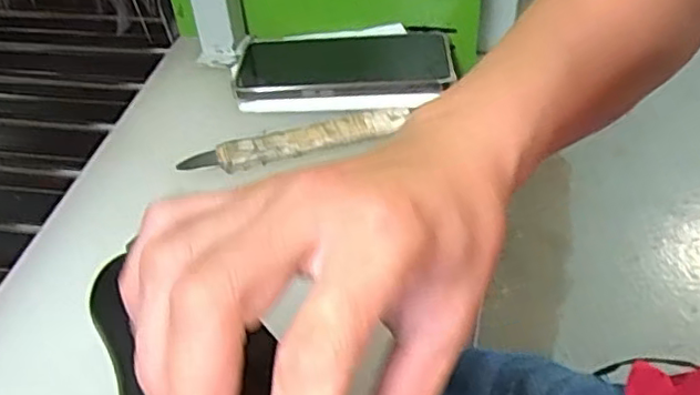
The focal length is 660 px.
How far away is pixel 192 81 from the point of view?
53.0 centimetres

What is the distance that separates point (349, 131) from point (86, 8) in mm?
343

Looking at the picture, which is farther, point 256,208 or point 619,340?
point 619,340

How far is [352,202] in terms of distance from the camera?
203 millimetres

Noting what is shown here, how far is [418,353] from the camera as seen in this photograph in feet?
0.753

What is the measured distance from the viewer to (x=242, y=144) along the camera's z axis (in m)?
0.445

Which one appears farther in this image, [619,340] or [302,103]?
[619,340]

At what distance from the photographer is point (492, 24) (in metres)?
0.570

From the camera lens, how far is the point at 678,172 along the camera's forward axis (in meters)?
1.426

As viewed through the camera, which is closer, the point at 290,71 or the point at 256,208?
the point at 256,208

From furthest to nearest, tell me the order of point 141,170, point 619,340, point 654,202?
point 654,202 > point 619,340 > point 141,170

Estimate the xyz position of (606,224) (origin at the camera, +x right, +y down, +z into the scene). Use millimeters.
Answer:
(548, 58, 1400)

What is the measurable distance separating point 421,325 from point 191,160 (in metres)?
0.263

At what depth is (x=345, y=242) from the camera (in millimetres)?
193

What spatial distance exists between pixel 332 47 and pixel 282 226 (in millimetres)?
363

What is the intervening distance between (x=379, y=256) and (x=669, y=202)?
4.638 feet

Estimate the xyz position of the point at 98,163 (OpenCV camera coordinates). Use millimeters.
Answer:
(-170, -23, 443)

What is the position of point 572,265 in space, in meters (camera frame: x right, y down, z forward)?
(0.447, 0.137, 1.319)

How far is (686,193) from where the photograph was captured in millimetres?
1438

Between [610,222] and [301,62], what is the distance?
1044 mm

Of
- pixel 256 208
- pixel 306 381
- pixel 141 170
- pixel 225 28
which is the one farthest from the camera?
pixel 225 28

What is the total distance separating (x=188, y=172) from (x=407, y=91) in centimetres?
16.7

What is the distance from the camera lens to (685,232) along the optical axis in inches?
52.73
